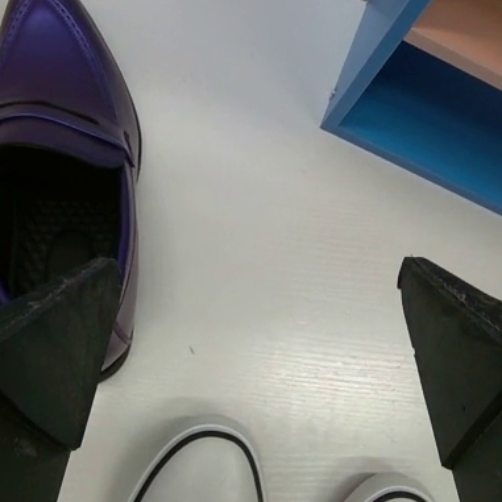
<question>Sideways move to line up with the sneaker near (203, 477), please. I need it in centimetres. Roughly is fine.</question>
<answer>left by 4</answer>
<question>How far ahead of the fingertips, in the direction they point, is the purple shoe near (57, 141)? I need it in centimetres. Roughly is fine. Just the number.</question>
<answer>13</answer>
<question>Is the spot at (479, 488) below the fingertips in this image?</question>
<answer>yes</answer>
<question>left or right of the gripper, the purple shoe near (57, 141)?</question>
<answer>left</answer>
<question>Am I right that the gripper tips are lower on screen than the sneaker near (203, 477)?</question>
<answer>no</answer>
